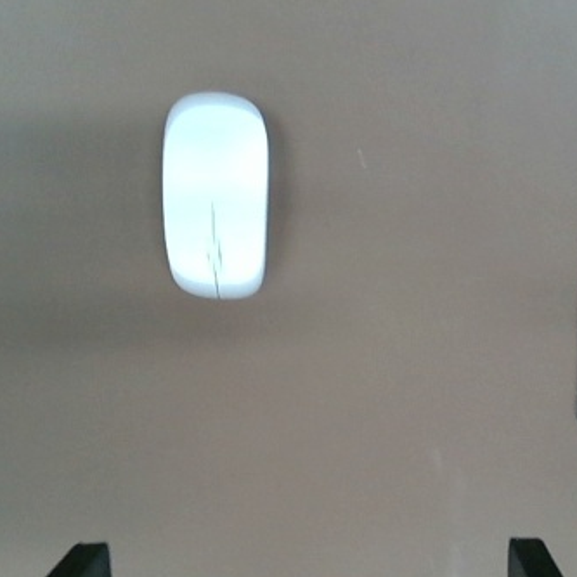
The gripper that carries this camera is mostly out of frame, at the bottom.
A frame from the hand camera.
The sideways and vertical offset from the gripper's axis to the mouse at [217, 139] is 0.07 m to the left and 0.13 m up.
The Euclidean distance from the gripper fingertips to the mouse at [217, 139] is 0.26 m.
